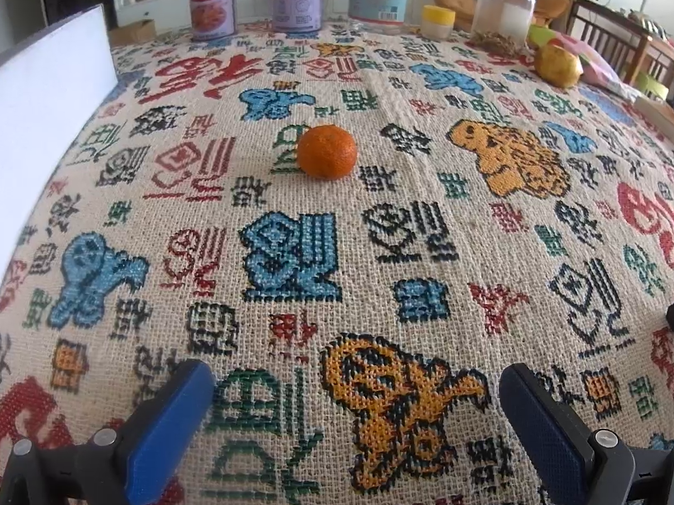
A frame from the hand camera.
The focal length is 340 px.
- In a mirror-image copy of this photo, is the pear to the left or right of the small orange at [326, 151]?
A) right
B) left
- B
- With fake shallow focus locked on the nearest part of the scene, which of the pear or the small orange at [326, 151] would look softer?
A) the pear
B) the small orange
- A
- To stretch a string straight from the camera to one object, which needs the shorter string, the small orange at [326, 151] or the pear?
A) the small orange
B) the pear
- A
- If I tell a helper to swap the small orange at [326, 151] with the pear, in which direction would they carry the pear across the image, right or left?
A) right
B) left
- B
